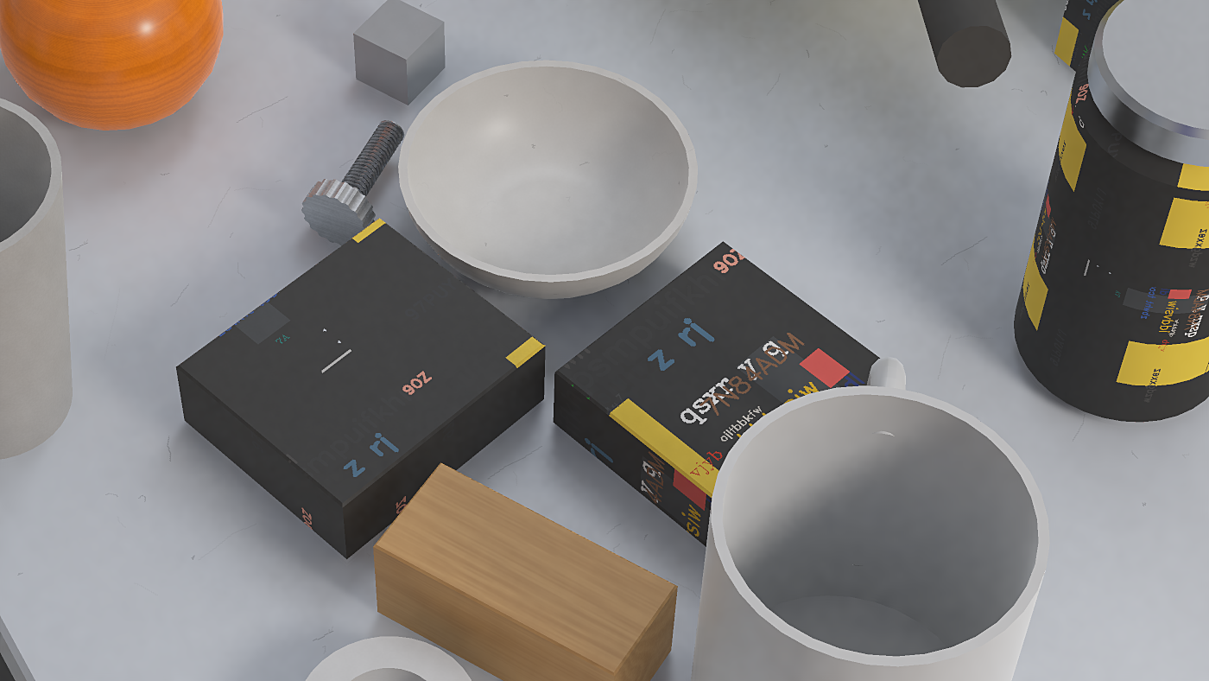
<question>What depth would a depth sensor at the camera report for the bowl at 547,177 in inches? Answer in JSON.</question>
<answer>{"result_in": 34.6}</answer>
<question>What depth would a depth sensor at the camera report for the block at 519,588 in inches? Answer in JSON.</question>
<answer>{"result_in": 28.9}</answer>
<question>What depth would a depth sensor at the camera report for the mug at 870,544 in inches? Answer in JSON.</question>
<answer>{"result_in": 29.6}</answer>
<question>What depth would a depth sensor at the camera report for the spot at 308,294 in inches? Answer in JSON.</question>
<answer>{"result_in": 31.9}</answer>
